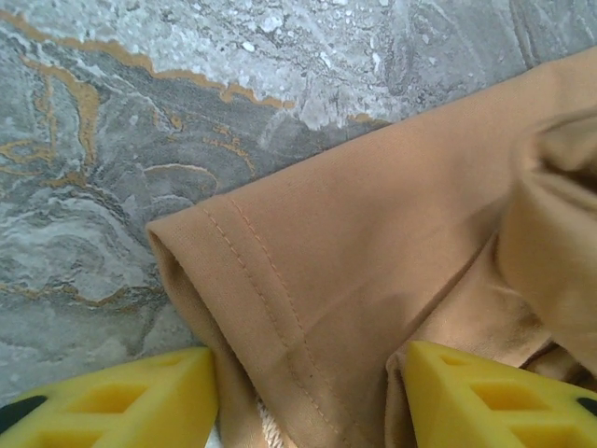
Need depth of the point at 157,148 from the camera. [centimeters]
8.3 centimeters
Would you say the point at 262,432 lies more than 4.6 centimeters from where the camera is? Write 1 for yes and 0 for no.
1
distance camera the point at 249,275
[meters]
0.082 meters
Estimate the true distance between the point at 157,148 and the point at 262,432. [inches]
2.9 inches
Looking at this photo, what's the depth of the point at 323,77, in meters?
0.099 meters
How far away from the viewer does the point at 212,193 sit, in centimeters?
8.9 centimeters
